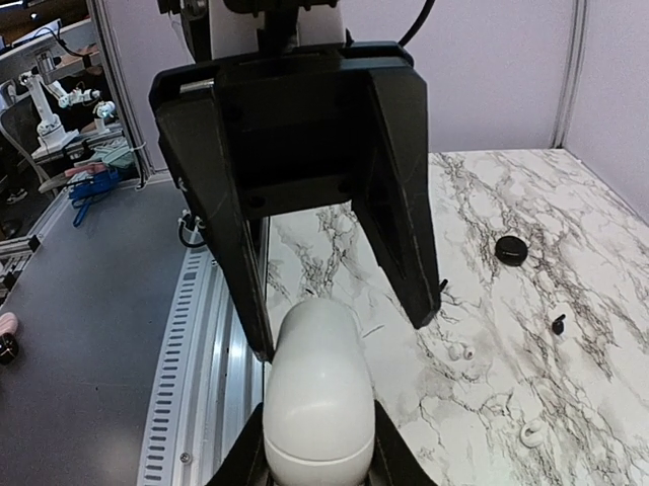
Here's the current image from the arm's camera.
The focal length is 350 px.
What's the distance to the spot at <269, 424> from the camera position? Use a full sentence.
The depth of the spot at <269, 424> is 65 millimetres.

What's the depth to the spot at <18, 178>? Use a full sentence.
From the lens, the spot at <18, 178> is about 2613 millimetres away.

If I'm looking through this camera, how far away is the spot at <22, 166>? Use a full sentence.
The spot at <22, 166> appears at a camera distance of 2648 millimetres.

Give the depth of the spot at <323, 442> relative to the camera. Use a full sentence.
From where the picture was taken, the spot at <323, 442> is about 59 millimetres away.

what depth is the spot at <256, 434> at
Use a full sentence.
In this image, the depth of the spot at <256, 434> is roughly 76 millimetres.

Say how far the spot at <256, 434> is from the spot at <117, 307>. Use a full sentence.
Taking depth into account, the spot at <256, 434> and the spot at <117, 307> are 446 millimetres apart.

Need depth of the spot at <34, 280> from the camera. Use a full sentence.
As far as I can tell, the spot at <34, 280> is 484 millimetres from the camera.

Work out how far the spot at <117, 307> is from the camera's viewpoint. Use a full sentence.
The spot at <117, 307> appears at a camera distance of 432 millimetres.

